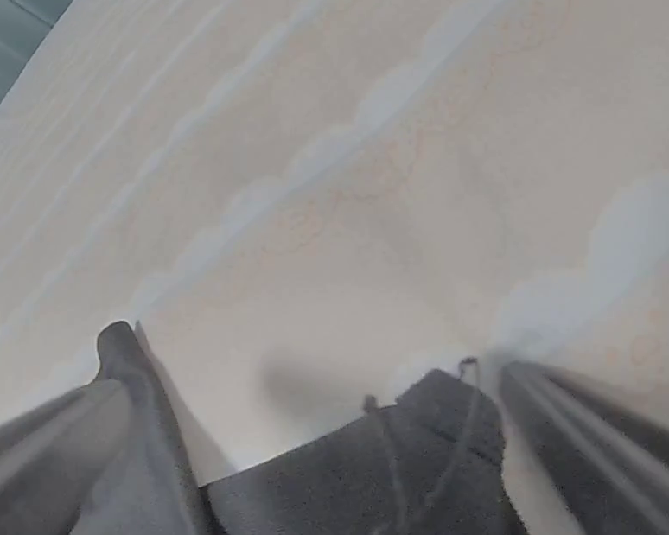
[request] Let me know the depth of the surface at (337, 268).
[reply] 11.7cm.
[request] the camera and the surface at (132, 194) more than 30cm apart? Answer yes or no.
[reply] No.
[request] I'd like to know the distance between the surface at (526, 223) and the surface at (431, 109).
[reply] 4.3cm.
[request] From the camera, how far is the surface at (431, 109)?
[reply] 11.4cm.
